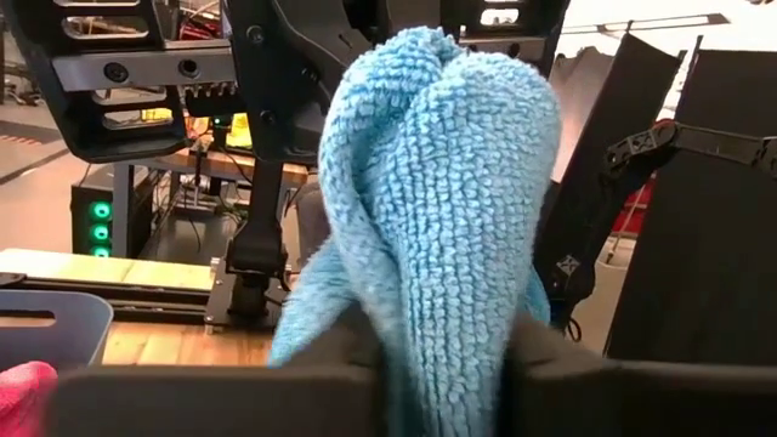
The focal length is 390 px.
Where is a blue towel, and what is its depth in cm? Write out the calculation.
Pixel: (437, 231)
Edge pixels: (327, 211), (531, 259)
Apparent span = √((531 − 327)² + (259 − 211)²) = 210 px
Real span ≈ 4.0 cm
Distance = focal length × real span / apparent span = 390 × 4.0 / 210 = 7.4 cm
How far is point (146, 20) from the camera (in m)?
0.124
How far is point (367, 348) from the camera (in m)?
0.063
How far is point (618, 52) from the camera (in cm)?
197.5
